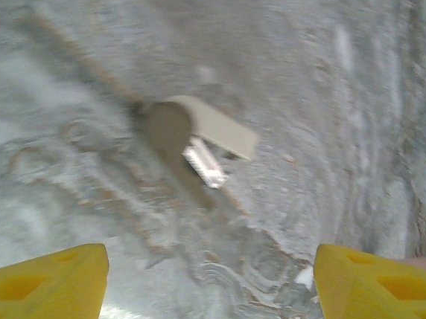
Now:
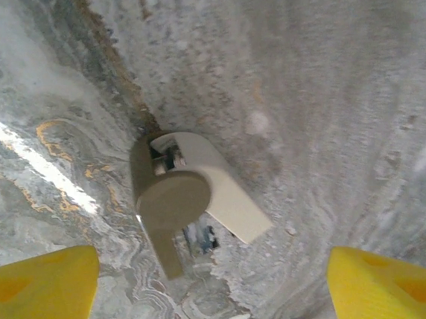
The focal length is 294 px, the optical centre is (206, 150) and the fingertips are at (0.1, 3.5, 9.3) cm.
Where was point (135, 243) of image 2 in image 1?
[172, 214]
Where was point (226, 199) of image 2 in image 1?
[207, 119]
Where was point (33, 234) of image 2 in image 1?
[90, 232]
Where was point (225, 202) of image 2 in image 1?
[208, 124]
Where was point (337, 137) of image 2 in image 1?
[268, 64]
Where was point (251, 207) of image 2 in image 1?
[230, 122]
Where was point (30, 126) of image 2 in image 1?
[57, 134]
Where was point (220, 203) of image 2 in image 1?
[204, 123]
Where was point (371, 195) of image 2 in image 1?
[328, 101]
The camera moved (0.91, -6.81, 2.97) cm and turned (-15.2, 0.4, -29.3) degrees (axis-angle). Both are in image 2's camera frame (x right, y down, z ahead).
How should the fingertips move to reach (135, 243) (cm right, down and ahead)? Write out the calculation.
Match in image 1: (172, 214)
Lens distortion: small
With the camera's turn undone = (172, 214) rotated by (15.2, -0.4, 29.3) degrees = (163, 113)
Disparity in y = 113 - 243 = -130 px
Pixels from centre = 113 - 150 = -37 px
Depth = (focal length * move down - pixels from centre * move ahead) / disparity = (294 * (-6.81) - (-37) * 2.97) / (-130) = (-2002.14 - (-109.89)) / (-130) = -1892.25 / (-130) = 14.6 cm
Right of the camera = (x - centre x) * depth / focal length = (135 - 206) * 14.6 / 294 = -3.5 cm
Down from the camera = (y - centre y) * depth / focal length = (243 - 150) * 14.6 / 294 = 4.6 cm
Offset = (right, down, depth) - fingertips = (-3.5, 4.6, 14.6) - (0.1, 3.5, 9.3) = (-3.6, 1.1, 5.3) cm
Would closing now pinch that exact spot? no
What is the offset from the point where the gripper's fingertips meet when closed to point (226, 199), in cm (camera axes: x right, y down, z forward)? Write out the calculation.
Match in image 1: (207, 119)
Lens distortion: small
With the camera's turn undone = (207, 119) rotated by (15.2, -0.4, 29.3) degrees = (241, 44)
Disparity in y = 44 - 199 = -155 px
Pixels from centre = 44 - 150 = -106 px
Depth = (focal length * move down - pixels from centre * move ahead) / disparity = (294 * (-6.81) - (-106) * 2.97) / (-155) = (-2002.14 - (-314.82)) / (-155) = -1687.32 / (-155) = 10.9 cm
Right of the camera = (x - centre x) * depth / focal length = (226 - 206) * 10.9 / 294 = 0.7 cm
Down from the camera = (y - centre y) * depth / focal length = (199 - 150) * 10.9 / 294 = 1.8 cm
Offset = (right, down, depth) - fingertips = (0.7, 1.8, 10.9) - (0.1, 3.5, 9.3) = (0.6, -1.7, 1.6) cm
Would closing now pinch that exact spot? no
